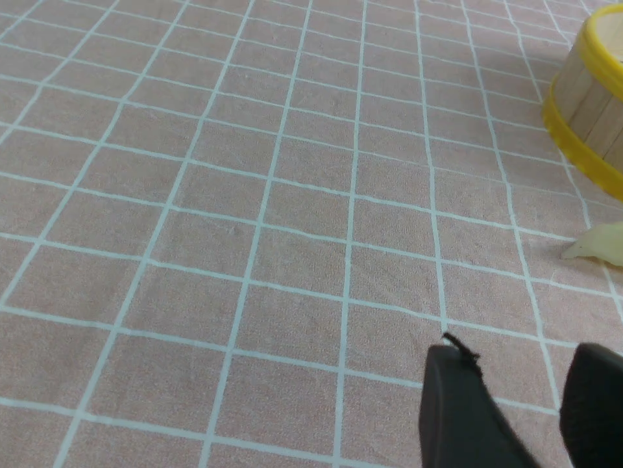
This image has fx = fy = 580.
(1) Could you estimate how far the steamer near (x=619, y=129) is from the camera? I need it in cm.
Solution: The steamer near (x=619, y=129) sits about 38.3cm away.
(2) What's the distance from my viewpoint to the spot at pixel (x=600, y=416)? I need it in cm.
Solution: Approximately 10.7cm.
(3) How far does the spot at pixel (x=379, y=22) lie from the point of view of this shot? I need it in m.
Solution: That's 0.564m.
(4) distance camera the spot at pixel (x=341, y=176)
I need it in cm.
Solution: 36.9cm or so.
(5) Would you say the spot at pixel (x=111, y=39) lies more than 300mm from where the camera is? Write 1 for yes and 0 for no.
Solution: 1
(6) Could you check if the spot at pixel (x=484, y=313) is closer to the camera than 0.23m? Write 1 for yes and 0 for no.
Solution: 0
